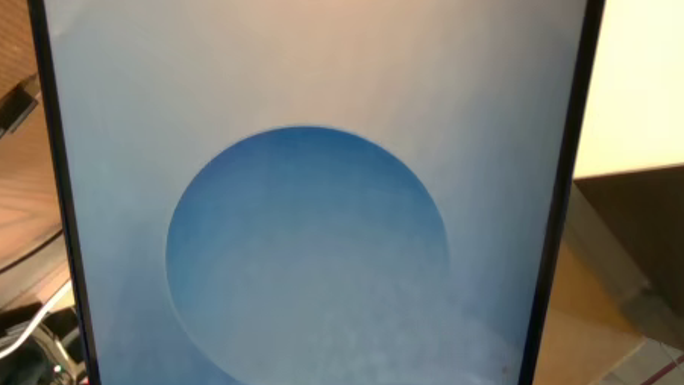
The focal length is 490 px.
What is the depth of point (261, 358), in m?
0.081
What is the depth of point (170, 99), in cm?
6.8
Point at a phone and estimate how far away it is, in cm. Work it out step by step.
Pixel: (316, 141)
Opposite edges: (72, 265), (552, 265)
Apparent size = 552 − 72 = 480 px
Physical size ≈ 7.4 cm
Depth = focal length × physical size / apparent size = 490 × 7.4 / 480 = 7.6 cm
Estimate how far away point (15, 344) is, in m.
0.604
